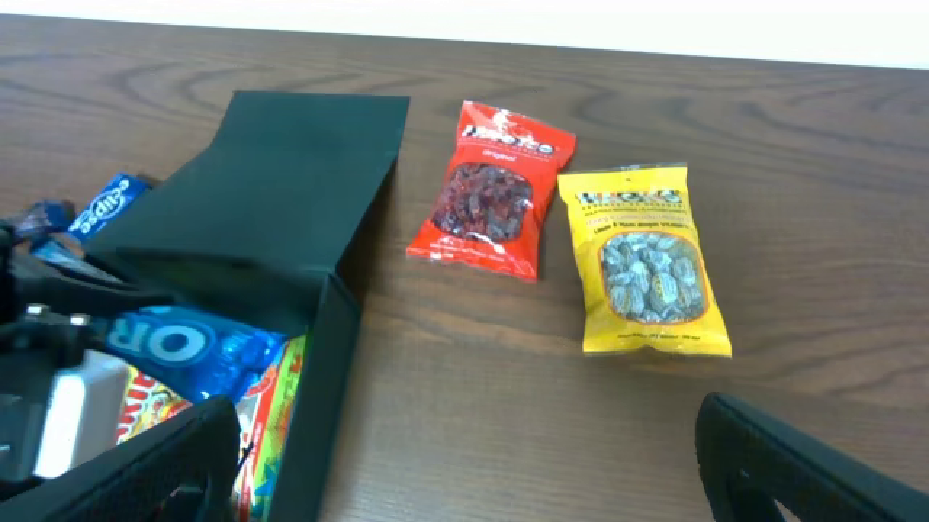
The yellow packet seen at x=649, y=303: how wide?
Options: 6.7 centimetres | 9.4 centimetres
9.4 centimetres
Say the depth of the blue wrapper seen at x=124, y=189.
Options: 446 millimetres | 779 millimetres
446 millimetres
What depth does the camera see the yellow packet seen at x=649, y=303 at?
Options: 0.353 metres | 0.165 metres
0.353 metres
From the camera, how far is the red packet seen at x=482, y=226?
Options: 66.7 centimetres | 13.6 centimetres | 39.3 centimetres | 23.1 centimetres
39.3 centimetres
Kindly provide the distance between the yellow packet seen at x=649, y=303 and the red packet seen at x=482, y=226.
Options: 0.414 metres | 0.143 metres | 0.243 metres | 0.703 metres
0.143 metres
